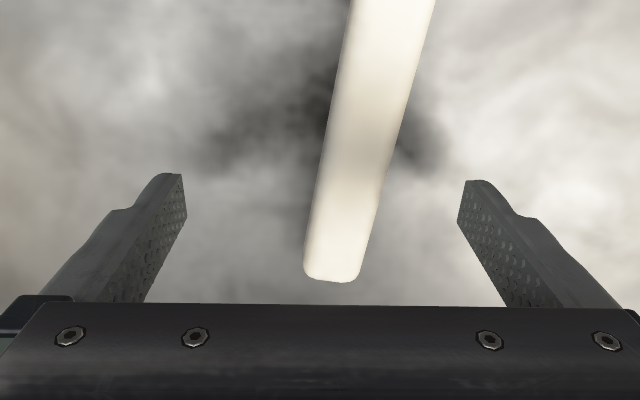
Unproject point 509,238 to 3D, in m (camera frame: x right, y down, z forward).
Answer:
(0.058, 0.012, 0.125)

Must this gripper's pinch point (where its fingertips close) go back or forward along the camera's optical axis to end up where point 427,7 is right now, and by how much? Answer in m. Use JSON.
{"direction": "back", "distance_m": 0.030}

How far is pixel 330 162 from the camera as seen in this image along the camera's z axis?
160 millimetres

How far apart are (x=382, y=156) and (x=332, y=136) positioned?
0.069 ft

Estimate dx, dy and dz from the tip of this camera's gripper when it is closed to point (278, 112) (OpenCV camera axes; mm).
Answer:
(-19, -36, 7)

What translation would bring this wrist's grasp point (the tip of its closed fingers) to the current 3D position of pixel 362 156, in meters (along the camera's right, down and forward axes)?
(0.015, -0.016, -0.006)

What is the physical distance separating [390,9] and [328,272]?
0.11m

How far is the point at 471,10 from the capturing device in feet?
0.50

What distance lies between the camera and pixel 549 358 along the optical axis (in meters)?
0.07

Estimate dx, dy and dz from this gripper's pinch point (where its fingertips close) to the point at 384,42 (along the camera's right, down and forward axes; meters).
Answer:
(0.020, -0.053, -0.026)

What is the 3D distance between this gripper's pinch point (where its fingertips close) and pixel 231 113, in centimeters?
5.3

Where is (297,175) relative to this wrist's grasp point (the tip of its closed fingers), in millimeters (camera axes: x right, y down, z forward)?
(-12, -11, 21)

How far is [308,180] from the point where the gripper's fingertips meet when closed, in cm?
2.5

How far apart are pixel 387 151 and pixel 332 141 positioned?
22 mm

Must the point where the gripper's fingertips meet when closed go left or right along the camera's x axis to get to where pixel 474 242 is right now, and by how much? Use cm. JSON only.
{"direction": "right", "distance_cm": 5.6}

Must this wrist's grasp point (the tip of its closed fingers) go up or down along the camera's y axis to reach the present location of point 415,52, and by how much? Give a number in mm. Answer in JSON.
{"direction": "up", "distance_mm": 50}

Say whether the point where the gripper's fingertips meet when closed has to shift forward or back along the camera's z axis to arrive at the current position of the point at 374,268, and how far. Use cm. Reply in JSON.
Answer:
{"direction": "forward", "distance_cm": 4.7}

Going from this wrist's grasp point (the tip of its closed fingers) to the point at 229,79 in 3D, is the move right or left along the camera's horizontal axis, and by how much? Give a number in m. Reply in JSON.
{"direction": "left", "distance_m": 0.038}

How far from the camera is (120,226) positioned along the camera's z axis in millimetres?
121

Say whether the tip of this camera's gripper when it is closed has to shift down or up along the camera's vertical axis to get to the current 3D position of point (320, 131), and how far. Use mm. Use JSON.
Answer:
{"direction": "up", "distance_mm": 29}
